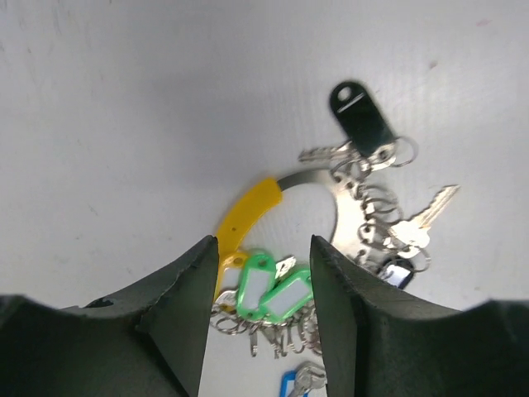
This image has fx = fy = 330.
Considering only straight-line distance, is the black-tagged key at pixel x=353, y=107 more than 0.14 m from the gripper's fingertips? (yes/no)

no

In the picture, would the bare silver key at pixel x=410, y=231 be moved right or left to get to the green tag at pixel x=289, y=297?

left

Down or up in the picture: which way must the green tag go to end up at the black-tagged key at pixel x=353, y=107?

up

In the picture, does the path from the green tag to the bare silver key at pixel x=410, y=231 go down or up?

up

